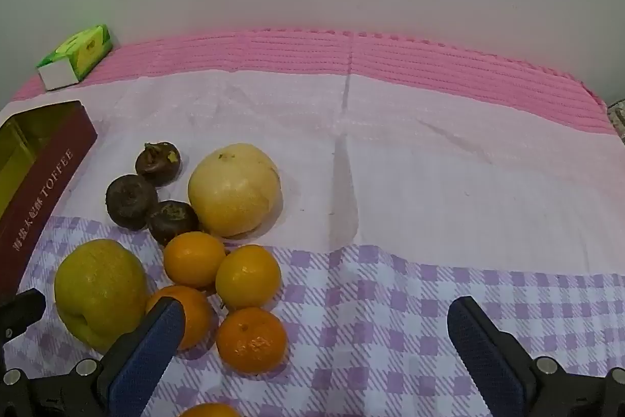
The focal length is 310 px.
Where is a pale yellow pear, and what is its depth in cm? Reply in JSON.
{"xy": [234, 189], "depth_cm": 18.7}
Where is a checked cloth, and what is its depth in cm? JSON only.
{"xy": [420, 338], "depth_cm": 17.1}
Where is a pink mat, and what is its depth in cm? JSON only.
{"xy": [369, 57], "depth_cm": 38.1}
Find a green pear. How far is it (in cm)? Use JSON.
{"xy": [99, 293], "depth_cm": 12.9}
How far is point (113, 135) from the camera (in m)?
0.283
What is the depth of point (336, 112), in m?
0.300
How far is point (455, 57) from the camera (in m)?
0.397
